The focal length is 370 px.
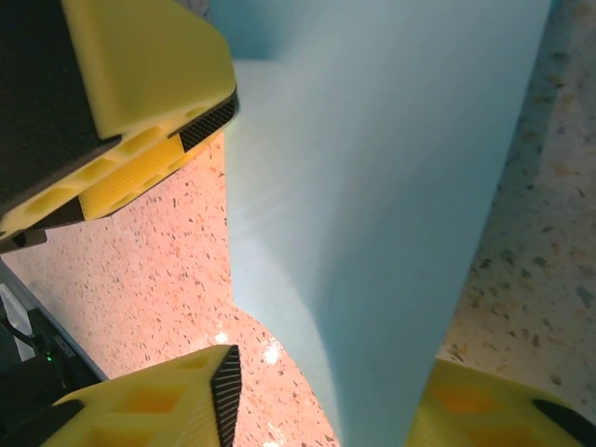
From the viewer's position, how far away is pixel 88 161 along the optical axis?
0.065 metres

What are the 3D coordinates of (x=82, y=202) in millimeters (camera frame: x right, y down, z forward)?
(-70, -8, 117)

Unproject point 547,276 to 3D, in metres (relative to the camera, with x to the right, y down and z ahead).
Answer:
(0.051, 0.010, 0.074)

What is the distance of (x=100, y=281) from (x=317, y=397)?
0.193 meters

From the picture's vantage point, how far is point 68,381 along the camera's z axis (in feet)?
1.146

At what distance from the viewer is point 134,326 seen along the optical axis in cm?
23.5

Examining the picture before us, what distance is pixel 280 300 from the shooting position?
0.429 ft

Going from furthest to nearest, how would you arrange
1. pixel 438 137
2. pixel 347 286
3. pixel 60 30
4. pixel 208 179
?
1. pixel 208 179
2. pixel 347 286
3. pixel 438 137
4. pixel 60 30

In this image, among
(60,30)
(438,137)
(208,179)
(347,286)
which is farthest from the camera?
(208,179)

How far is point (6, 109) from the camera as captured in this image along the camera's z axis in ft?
0.194

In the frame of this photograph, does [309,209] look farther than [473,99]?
Yes

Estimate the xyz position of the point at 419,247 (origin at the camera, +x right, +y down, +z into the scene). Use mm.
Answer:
(30, 5, 90)

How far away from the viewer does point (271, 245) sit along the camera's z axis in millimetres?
126

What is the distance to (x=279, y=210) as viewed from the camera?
119mm

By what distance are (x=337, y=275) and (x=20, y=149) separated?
0.266 ft

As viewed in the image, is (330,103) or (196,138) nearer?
(330,103)

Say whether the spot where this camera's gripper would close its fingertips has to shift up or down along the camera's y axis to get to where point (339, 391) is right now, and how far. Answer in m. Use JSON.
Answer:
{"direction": "down", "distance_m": 0.021}

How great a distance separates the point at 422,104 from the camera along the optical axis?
0.081 meters

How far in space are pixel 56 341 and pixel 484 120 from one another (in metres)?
0.447

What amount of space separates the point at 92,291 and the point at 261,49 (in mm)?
243

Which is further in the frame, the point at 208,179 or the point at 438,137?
the point at 208,179

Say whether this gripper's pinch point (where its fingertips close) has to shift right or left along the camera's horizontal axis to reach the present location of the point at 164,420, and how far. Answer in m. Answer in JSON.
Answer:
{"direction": "left", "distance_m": 0.023}

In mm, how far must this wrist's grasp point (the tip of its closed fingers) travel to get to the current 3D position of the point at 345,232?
37

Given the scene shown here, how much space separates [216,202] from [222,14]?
6.4 centimetres

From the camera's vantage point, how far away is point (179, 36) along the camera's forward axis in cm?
7.7

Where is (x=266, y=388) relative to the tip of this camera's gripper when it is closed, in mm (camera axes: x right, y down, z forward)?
(-15, 34, 61)

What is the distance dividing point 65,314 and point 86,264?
0.400 feet
